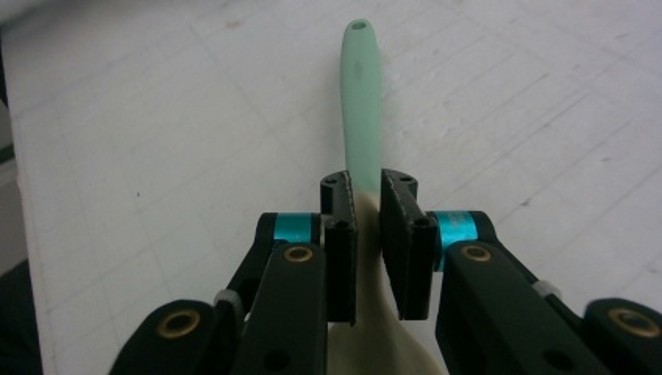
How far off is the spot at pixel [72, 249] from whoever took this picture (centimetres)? 14.7 cm
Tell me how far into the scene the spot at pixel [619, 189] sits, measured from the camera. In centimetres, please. 12.3 cm
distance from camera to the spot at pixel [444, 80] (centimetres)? 16.3 cm
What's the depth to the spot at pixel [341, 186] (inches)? 3.8 in
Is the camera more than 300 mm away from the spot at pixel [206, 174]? No
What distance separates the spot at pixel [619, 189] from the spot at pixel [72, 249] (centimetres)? 22.1 cm
